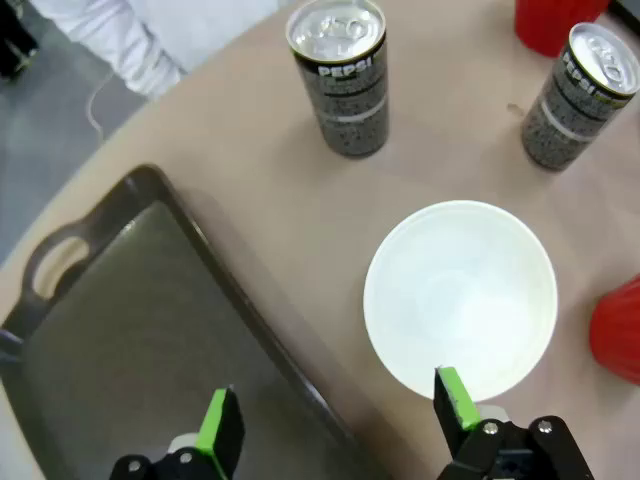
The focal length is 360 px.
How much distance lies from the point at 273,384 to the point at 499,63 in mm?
328

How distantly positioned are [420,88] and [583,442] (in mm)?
326

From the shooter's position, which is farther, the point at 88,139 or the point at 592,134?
the point at 88,139

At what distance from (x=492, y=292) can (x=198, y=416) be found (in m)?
0.225

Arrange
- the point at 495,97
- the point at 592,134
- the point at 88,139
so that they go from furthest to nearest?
the point at 88,139 > the point at 495,97 > the point at 592,134

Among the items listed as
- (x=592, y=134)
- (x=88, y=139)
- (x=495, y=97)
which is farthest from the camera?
(x=88, y=139)

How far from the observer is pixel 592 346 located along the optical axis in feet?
0.709

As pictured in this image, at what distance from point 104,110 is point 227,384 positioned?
1588 mm

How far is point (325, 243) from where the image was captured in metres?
0.249

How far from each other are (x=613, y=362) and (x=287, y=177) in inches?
11.03

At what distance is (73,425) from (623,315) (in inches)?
16.78

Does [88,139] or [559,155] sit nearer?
[559,155]

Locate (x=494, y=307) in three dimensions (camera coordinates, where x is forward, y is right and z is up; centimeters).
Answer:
(22.7, 12.6, -4.1)

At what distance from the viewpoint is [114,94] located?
137.1 centimetres

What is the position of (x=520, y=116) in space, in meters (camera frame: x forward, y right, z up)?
(0.260, 0.177, 0.112)

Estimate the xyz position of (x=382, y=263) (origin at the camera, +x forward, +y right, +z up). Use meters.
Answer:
(0.225, 0.044, -0.010)

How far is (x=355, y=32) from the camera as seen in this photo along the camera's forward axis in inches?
6.89

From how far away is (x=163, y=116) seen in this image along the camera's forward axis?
276 mm

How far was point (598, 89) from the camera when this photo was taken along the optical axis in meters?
0.155

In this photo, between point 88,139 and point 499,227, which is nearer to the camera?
point 499,227

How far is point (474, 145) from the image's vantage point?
25.6cm

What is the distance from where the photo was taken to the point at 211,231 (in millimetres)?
254

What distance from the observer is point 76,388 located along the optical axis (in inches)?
9.44
